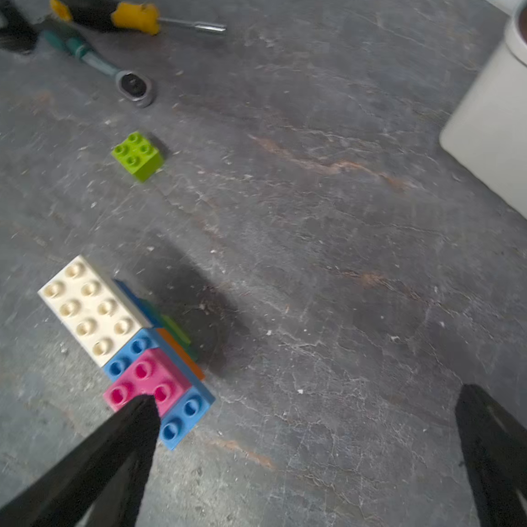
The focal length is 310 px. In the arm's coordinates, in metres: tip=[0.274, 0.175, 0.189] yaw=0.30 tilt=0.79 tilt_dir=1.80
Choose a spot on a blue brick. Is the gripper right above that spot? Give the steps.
Blue brick: pixel (187, 411)
Spot straight below the gripper: (287, 377)
Gap right in the image ≈ -0.062 m
Gap up in the image ≈ -0.013 m
Image right, in the arm's axes = (cos(yaw), sin(yaw)) = (cos(0.30), sin(0.30)) = (0.955, 0.296)
Image up, in the arm's axes = (-sin(yaw), cos(yaw)) = (-0.296, 0.955)
Move = gap right × image right + gap up × image up = -0.062 × (0.955, 0.296) + (-0.013) × (-0.296, 0.955) = (-0.055, -0.031) m
New position = tip + move = (0.274, 0.175) + (-0.055, -0.031) = (0.219, 0.144) m
Distance to move = √((-0.055)² + (-0.031)²) = 0.063 m
Lined up (within 0.02 m)? 0.063 ≥ 0.02, so no
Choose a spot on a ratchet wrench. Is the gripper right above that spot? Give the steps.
Ratchet wrench: pixel (101, 64)
Spot straight below the gripper: (287, 377)
Gap right in the image ≈ -0.208 m
Gap up in the image ≈ 0.292 m
Image right, in the arm's axes = (cos(yaw), sin(yaw)) = (cos(0.30), sin(0.30)) = (0.955, 0.296)
Image up, in the arm's axes = (-sin(yaw), cos(yaw)) = (-0.296, 0.955)
Move = gap right × image right + gap up × image up = -0.208 × (0.955, 0.296) + 0.292 × (-0.296, 0.955) = (-0.285, 0.217) m
New position = tip + move = (0.274, 0.175) + (-0.285, 0.217) = (-0.011, 0.392) m
Distance to move = √((-0.285)² + 0.217²) = 0.358 m
Lined up (within 0.02 m)? 0.358 ≥ 0.02, so no
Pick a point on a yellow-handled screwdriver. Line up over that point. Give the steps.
Yellow-handled screwdriver: pixel (107, 12)
Spot straight below the gripper: (287, 377)
Gap right in the image ≈ -0.203 m
Gap up in the image ≈ 0.341 m
Image right, in the arm's axes = (cos(yaw), sin(yaw)) = (cos(0.30), sin(0.30)) = (0.955, 0.296)
Image up, in the arm's axes = (-sin(yaw), cos(yaw)) = (-0.296, 0.955)
Move = gap right × image right + gap up × image up = -0.203 × (0.955, 0.296) + 0.341 × (-0.296, 0.955) = (-0.295, 0.266) m
New position = tip + move = (0.274, 0.175) + (-0.295, 0.266) = (-0.021, 0.441) m
Distance to move = √((-0.295)² + 0.266²) = 0.397 m
Lined up before the move (within 0.02 m)? 0.397 ≥ 0.02, so no
